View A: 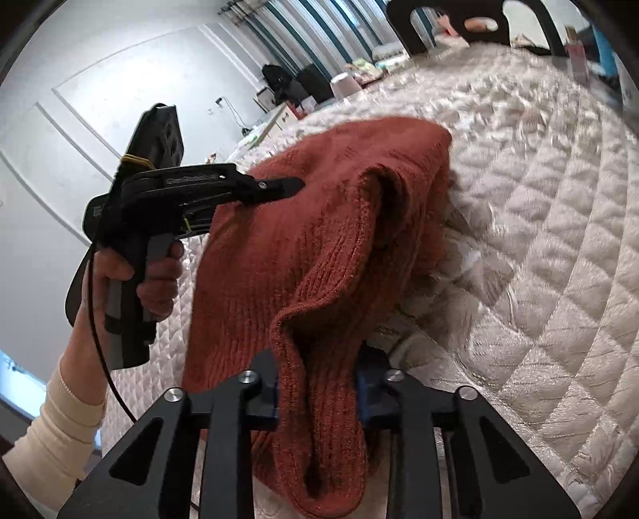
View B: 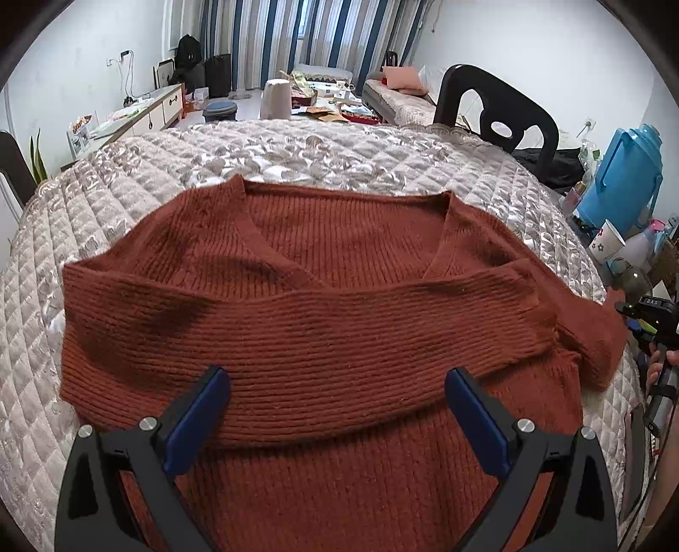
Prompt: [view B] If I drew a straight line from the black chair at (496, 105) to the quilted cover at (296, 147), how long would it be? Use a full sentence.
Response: Taking depth into account, the black chair at (496, 105) and the quilted cover at (296, 147) are 47.5 cm apart.

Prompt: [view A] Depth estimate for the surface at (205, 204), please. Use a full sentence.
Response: As far as I can tell, the surface at (205, 204) is 14.7 cm from the camera.

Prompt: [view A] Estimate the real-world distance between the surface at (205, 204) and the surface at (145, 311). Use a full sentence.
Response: The distance separating the surface at (205, 204) and the surface at (145, 311) is roughly 9.1 cm.

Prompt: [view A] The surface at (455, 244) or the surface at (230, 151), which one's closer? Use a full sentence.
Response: Looking at the surface at (230, 151) and the surface at (455, 244), what sits nearer the lens is the surface at (455, 244).

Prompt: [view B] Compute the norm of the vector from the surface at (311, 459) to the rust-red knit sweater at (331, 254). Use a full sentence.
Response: The distance separating the surface at (311, 459) and the rust-red knit sweater at (331, 254) is roughly 12.3 cm.

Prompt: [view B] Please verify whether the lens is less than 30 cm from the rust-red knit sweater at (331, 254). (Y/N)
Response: Y

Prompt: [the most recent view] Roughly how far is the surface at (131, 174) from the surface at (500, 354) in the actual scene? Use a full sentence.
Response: The real-world distance between the surface at (131, 174) and the surface at (500, 354) is approximately 38.7 cm.

